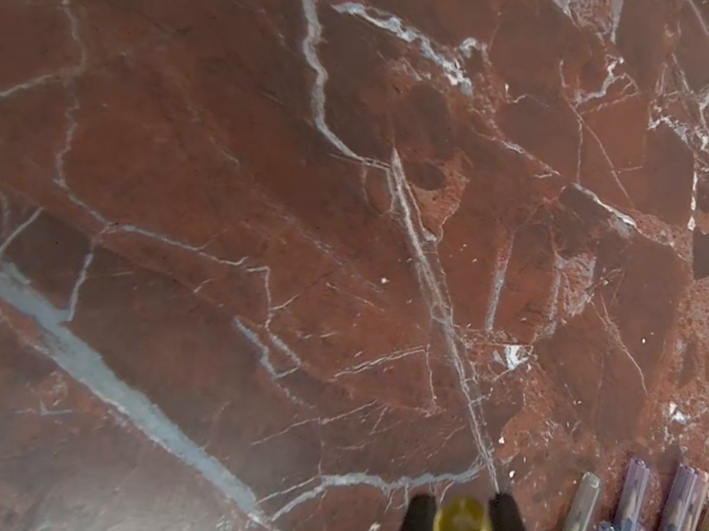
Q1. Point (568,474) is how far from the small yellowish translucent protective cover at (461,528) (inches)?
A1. 6.5 in

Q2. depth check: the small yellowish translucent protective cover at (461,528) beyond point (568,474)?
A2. No

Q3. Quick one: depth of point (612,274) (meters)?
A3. 0.215 m

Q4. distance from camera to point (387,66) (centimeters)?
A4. 17.1 cm

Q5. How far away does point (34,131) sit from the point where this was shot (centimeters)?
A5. 14.6 cm

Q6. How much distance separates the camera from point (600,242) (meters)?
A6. 0.210 m

